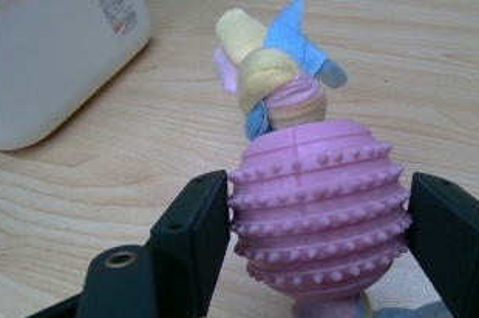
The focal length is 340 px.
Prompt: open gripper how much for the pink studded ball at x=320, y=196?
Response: 0.047 meters

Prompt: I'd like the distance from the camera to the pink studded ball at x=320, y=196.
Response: 0.081 meters

